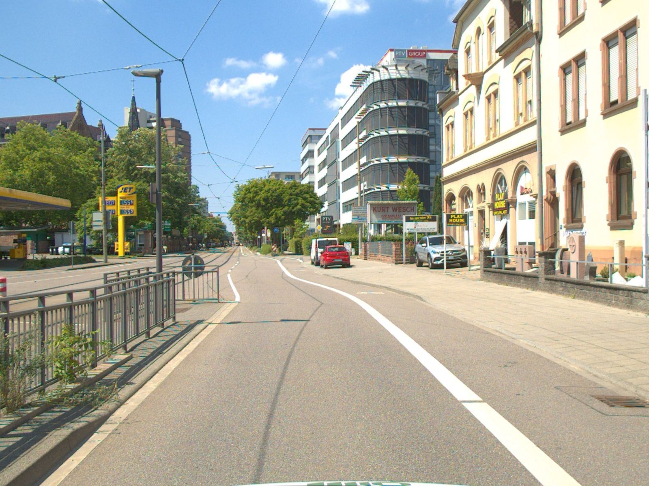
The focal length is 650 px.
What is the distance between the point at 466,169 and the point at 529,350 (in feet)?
86.6

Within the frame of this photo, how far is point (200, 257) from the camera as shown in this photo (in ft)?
57.3

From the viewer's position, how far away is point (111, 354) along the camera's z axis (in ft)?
26.4

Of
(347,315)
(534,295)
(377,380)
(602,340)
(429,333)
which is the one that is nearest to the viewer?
(377,380)

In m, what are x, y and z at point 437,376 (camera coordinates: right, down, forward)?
(1.31, 1.47, 7.57)

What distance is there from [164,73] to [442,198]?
30.4m

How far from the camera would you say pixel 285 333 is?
11.1m

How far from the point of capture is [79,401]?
5.86 metres

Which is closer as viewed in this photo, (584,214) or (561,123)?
(584,214)

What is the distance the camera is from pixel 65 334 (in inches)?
259

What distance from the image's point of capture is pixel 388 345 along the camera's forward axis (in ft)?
32.3

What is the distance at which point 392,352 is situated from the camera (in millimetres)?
9157

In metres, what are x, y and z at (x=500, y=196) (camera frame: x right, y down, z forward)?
(8.11, -2.05, 30.16)

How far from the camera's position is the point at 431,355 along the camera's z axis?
8940mm

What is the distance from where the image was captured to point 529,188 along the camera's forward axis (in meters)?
26.9

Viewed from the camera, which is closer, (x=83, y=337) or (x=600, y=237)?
(x=83, y=337)

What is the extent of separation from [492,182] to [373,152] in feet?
156

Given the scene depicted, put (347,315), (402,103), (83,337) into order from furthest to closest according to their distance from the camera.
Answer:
(402,103)
(347,315)
(83,337)

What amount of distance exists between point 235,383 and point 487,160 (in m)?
26.1

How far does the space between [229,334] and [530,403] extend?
5846 mm

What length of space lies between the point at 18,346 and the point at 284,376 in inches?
123

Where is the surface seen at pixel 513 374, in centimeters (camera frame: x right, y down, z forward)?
(221, 147, 766)

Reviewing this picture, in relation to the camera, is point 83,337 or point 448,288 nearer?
point 83,337
